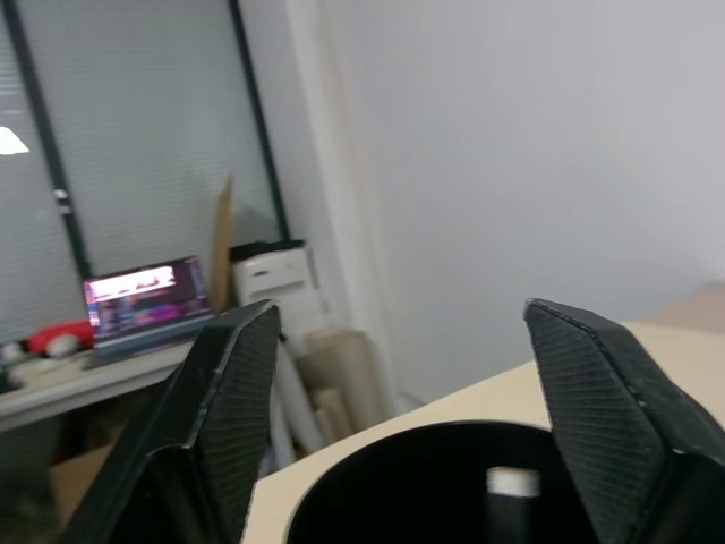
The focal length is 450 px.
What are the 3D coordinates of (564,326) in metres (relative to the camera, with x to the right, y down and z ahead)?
(0.039, 0.010, 0.085)

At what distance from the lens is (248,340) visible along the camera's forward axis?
0.269 ft

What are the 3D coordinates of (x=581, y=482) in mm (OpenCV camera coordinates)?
(40, 37, 80)

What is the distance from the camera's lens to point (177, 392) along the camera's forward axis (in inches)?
2.55

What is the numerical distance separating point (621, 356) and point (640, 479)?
18 millimetres

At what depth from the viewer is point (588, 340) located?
0.249ft

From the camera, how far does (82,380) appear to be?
92.0cm

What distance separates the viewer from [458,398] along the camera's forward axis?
1.405 feet

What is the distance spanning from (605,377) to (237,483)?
62mm

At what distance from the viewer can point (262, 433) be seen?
8.7cm

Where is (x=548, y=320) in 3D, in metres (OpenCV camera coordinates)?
(0.039, 0.009, 0.092)

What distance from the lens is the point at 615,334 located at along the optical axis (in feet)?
0.249

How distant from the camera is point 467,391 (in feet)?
1.435

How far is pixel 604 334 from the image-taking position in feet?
0.249

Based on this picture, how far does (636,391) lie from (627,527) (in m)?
0.021
